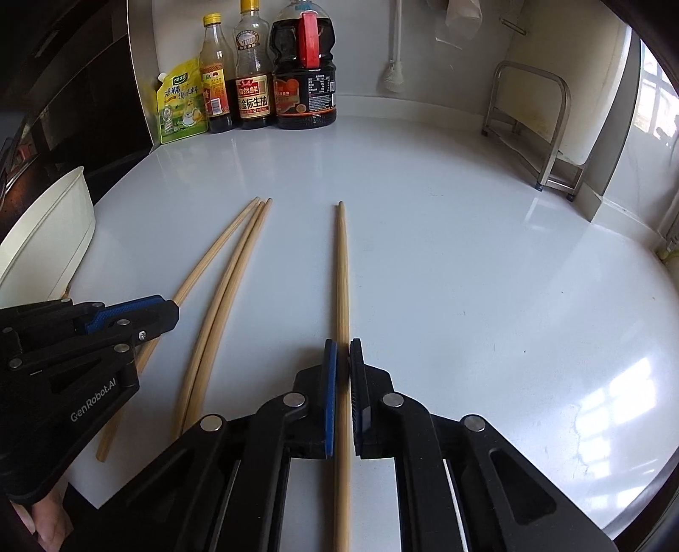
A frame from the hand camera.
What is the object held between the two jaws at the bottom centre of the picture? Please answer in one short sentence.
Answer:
It is a long wooden chopstick.
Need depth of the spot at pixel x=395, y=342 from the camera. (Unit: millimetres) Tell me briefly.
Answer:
Depth: 134mm.
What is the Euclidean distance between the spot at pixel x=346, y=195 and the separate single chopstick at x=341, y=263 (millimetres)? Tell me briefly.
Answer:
It's about 85mm.
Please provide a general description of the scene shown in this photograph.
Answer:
The photograph shows a glossy, pale kitchen counter on which several long wooden chopsticks lie, with black mechanical grippers in the foreground. Bottles with yellow and red caps and a yellow-green packet stand against the wall at the back. A metal rack holding a large pale board is at the right, and part of a white vessel is visible at the left.
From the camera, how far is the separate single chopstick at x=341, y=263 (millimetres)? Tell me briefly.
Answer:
Depth: 166mm.
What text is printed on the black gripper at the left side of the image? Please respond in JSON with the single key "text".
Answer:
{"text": "GenRobot.AI"}
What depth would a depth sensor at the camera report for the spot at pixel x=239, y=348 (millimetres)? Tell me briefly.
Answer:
I'd estimate 131mm.
